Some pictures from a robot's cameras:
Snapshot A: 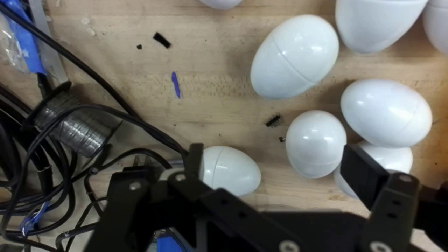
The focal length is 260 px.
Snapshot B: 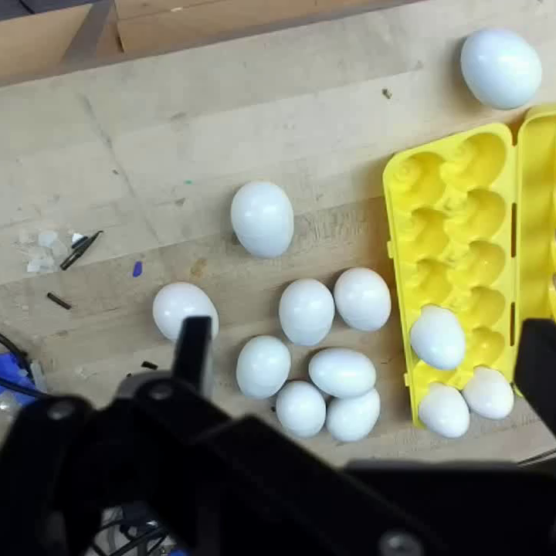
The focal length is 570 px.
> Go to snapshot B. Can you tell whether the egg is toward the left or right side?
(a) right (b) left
a
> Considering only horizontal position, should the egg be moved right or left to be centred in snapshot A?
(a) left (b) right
a
